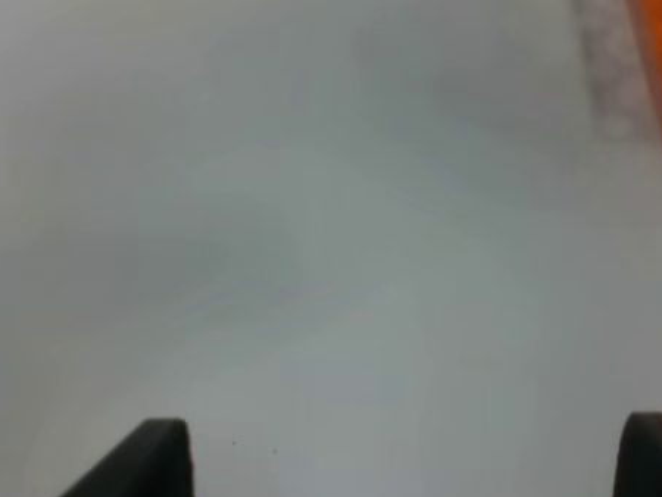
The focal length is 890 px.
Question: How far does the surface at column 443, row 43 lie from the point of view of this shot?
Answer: 19.3 in

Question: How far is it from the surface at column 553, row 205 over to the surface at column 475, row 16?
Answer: 5.2 in

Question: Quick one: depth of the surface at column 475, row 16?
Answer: 19.7 in

